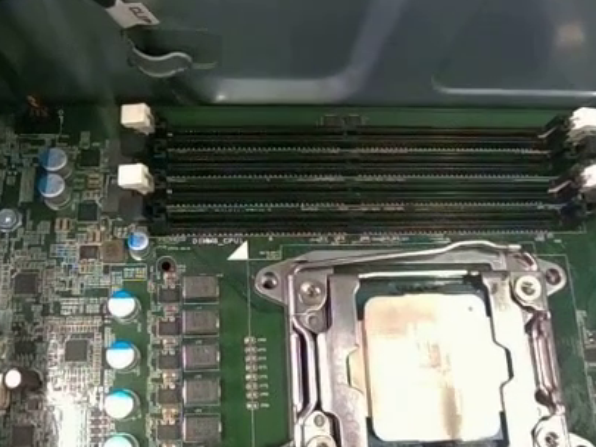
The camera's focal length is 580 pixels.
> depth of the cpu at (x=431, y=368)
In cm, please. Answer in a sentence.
Seen from the camera, the cpu at (x=431, y=368) lies at a depth of 17.6 centimetres.
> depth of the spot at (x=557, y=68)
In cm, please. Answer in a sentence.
Seen from the camera, the spot at (x=557, y=68) lies at a depth of 20.1 centimetres.
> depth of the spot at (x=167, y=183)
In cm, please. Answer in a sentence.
Seen from the camera, the spot at (x=167, y=183) lies at a depth of 18.7 centimetres.
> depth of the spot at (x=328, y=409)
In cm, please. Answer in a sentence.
Seen from the camera, the spot at (x=328, y=409) lies at a depth of 17.0 centimetres.
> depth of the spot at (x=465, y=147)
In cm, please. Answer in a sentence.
Seen from the camera, the spot at (x=465, y=147) lies at a depth of 20.9 centimetres.
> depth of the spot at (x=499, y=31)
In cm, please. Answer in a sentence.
Seen from the camera, the spot at (x=499, y=31) lies at a depth of 18.1 centimetres.
